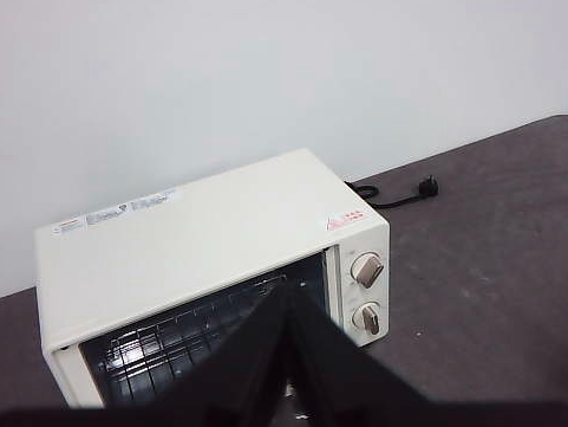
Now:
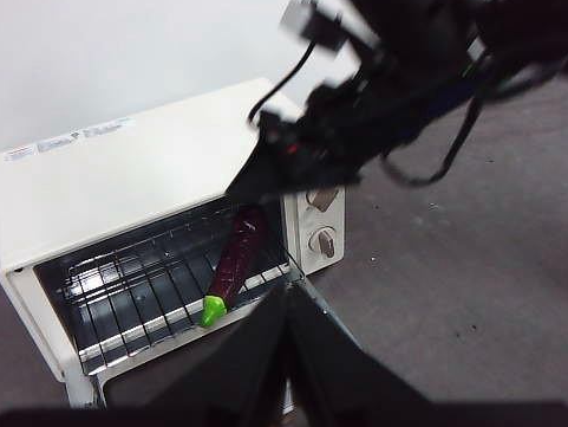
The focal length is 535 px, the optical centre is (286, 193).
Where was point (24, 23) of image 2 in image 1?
[78, 99]
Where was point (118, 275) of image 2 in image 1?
[159, 347]
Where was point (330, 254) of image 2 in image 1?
[374, 331]
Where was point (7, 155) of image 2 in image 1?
[57, 227]
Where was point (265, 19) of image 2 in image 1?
[305, 90]
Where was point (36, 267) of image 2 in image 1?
[81, 345]
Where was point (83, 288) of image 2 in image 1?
[124, 360]
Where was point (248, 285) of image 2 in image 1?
hidden
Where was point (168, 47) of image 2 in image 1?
[212, 119]
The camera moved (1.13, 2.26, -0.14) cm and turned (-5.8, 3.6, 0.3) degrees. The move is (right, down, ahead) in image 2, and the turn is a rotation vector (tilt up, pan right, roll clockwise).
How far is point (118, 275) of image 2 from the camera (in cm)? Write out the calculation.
Match in image 1: (159, 347)
Lens distortion: small
With the camera's turn undone = (159, 347) rotated by (5.8, -3.6, -0.3) degrees = (127, 293)
Parallax in y = 293 - 275 = 18 px
Pixels from centre = 293 - 193 = 100 px
Depth = (focal length × move down - pixels from centre × move ahead) / parallax = (535 × 2.26 - 100 × (-0.14)) / 18 = (1209.1 - (-14)) / 18 = 1223.1 / 18 = 67.9 cm
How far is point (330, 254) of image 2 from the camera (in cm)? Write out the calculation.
Match in image 1: (374, 331)
Lens distortion: small
With the camera's turn undone = (374, 331) rotated by (5.8, -3.6, -0.3) degrees = (339, 273)
Parallax in y = 273 - 254 = 19 px
Pixels from centre = 273 - 193 = 80 px
Depth = (focal length × move down - pixels from centre × move ahead) / parallax = (535 × 2.26 - 80 × (-0.14)) / 19 = (1209.1 - (-11.2)) / 19 = 1220.3 / 19 = 64.2 cm
